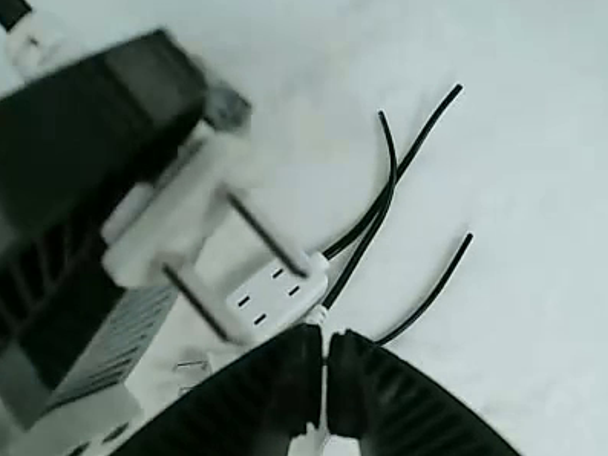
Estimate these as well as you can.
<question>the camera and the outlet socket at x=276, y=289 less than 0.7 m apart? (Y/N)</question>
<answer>Y</answer>
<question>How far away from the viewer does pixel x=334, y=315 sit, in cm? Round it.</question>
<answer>35 cm</answer>
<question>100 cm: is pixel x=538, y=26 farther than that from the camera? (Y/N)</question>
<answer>N</answer>
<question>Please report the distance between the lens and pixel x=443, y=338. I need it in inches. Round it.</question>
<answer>14 in</answer>
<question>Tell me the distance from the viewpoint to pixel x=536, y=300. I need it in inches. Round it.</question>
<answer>14 in</answer>
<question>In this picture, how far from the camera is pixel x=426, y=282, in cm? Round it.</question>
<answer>36 cm</answer>
